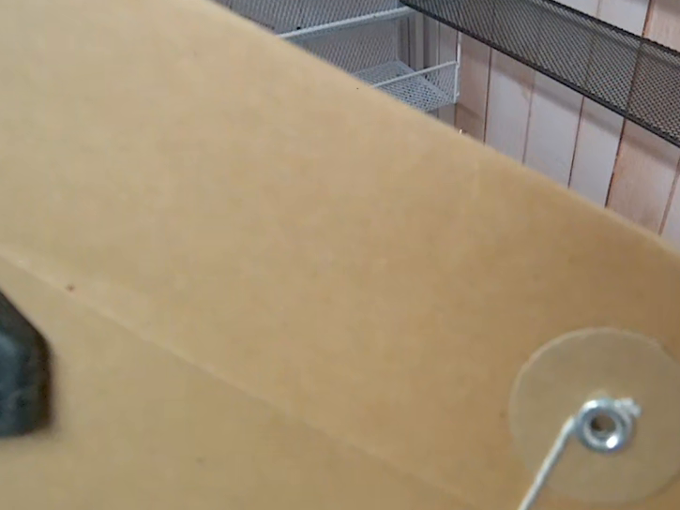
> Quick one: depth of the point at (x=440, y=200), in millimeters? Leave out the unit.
82
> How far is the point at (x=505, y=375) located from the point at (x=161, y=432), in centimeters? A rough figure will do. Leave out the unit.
6
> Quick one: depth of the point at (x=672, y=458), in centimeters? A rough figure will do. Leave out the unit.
7
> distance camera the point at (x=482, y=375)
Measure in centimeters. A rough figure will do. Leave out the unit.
9
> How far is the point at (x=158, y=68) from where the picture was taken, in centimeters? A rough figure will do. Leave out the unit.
9
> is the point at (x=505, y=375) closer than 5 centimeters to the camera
No
